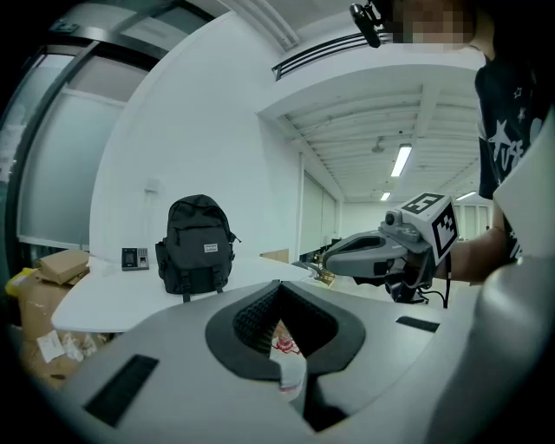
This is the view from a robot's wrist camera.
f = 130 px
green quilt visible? No.
